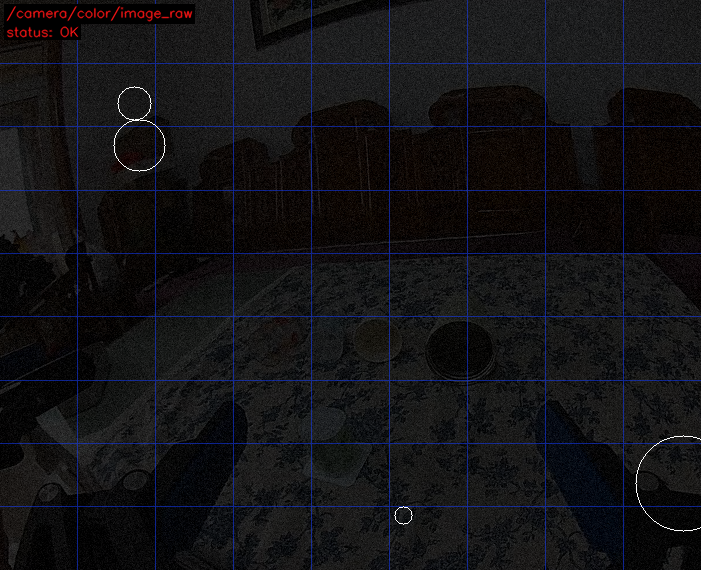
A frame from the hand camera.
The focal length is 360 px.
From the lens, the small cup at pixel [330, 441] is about 12.4 in away.
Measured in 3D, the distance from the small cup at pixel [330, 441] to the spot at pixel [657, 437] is 13.9 in.
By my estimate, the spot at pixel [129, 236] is 73.5 in from the camera.
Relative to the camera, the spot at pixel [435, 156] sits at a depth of 57.9 in.
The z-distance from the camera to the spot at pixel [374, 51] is 57.2 in.
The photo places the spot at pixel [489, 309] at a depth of 23.7 in.
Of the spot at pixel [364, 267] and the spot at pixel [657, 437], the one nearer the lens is the spot at pixel [657, 437].
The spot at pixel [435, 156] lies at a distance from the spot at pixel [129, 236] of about 70.3 in.
